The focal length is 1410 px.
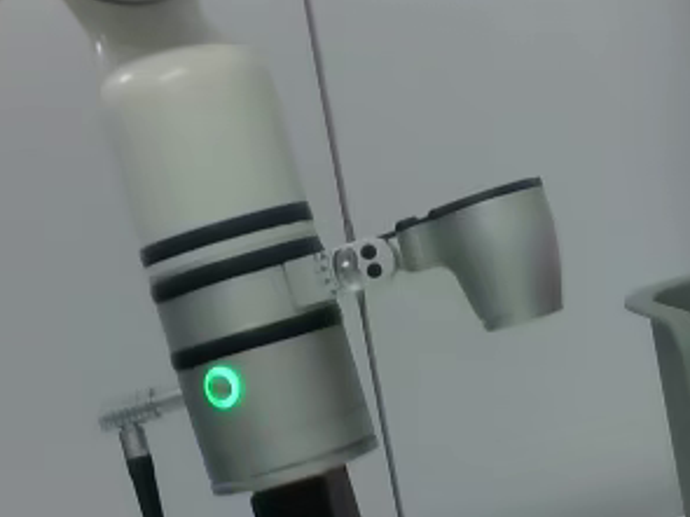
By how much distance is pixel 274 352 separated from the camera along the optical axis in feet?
1.458

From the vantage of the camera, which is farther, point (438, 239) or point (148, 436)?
point (148, 436)

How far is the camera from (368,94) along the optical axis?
84.6cm

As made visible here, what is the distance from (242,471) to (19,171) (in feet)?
1.323

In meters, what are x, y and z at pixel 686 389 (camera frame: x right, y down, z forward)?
(0.109, 0.042, 0.451)

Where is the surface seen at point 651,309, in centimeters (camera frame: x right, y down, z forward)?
(10.4, 1.7, 47.8)

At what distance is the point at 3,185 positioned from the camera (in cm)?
80.2

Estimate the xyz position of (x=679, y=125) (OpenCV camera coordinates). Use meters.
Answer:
(0.208, -0.083, 0.887)

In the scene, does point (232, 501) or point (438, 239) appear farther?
point (232, 501)

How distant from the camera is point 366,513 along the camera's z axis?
2.840ft

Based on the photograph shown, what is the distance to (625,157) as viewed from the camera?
88.3 cm

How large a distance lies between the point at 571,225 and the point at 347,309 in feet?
0.495

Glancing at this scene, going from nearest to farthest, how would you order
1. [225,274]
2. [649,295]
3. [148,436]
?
[225,274] → [649,295] → [148,436]

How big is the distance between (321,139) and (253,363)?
41.2cm

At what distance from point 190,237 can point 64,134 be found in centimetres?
38.2

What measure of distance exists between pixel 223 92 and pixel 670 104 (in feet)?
1.626

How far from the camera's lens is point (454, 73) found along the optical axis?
856 millimetres

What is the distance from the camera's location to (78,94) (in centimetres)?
80.8

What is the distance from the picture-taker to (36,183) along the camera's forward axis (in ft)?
2.645

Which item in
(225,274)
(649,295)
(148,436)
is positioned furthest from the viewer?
(148,436)

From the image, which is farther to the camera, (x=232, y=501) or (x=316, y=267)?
(x=232, y=501)

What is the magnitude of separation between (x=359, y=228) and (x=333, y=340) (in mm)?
396

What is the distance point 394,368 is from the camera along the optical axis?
2.832 ft
